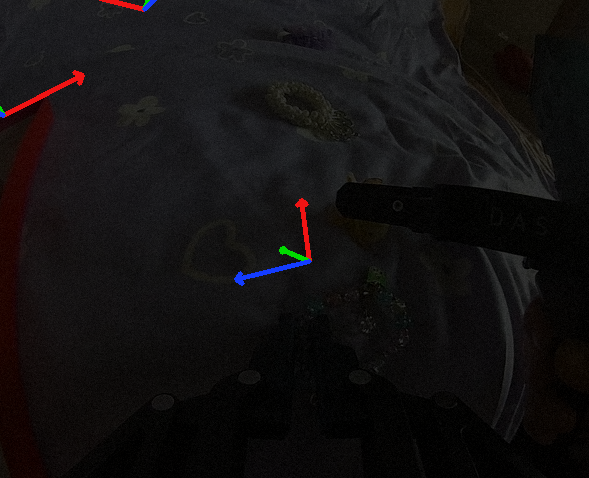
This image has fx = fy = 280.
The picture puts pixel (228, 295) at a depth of 13 centimeters.
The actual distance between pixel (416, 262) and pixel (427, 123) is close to 22 centimeters.
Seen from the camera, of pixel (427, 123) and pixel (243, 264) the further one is pixel (427, 123).
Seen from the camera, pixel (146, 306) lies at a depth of 11 centimeters.
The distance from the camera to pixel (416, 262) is 16 centimeters.
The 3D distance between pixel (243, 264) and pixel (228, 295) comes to 2 centimeters.
